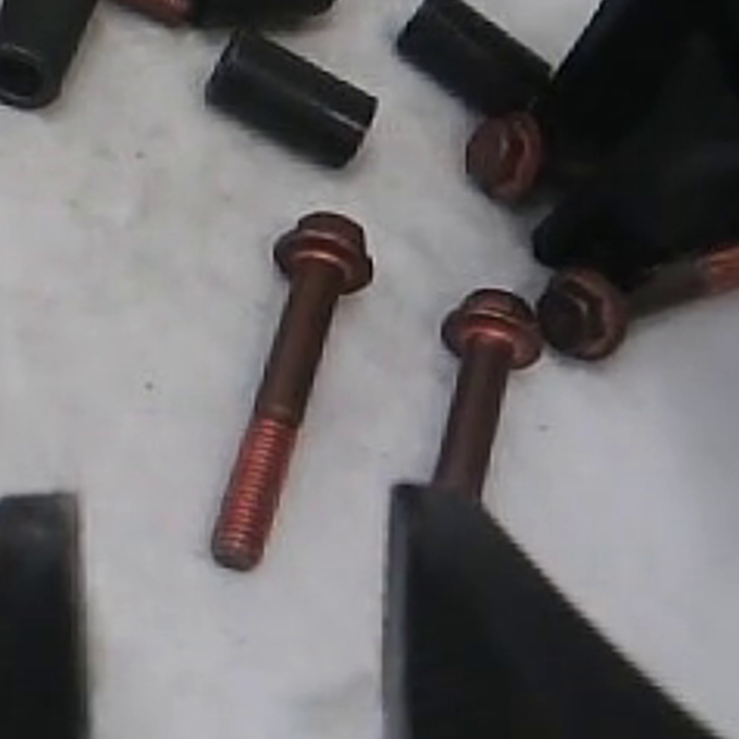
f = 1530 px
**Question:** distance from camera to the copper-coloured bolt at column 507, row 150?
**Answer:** 13.2in

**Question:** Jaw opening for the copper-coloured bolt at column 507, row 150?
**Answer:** 0.7in

